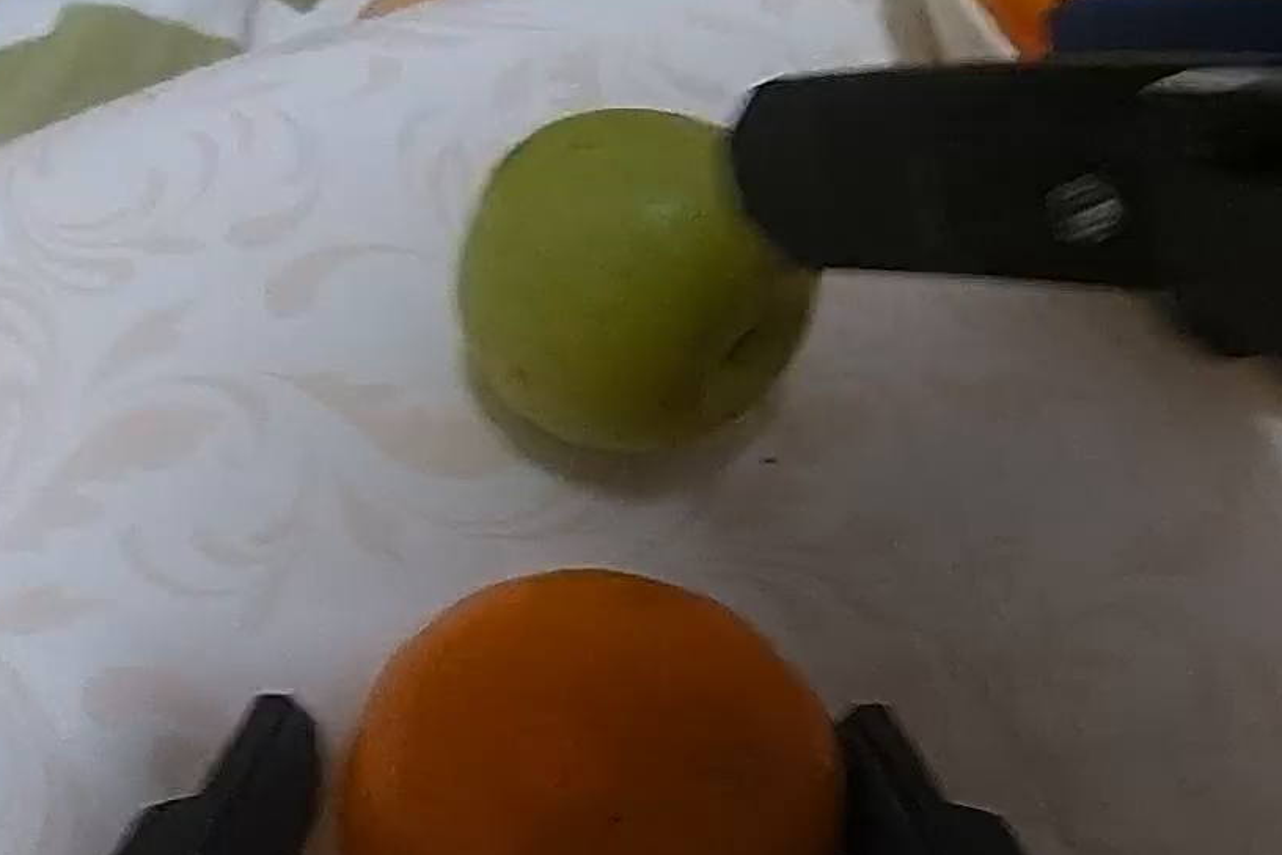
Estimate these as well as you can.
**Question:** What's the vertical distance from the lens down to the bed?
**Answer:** 5.2in.

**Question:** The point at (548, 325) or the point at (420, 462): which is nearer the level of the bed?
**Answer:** The point at (420, 462).

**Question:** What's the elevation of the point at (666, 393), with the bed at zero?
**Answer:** 1.1in.

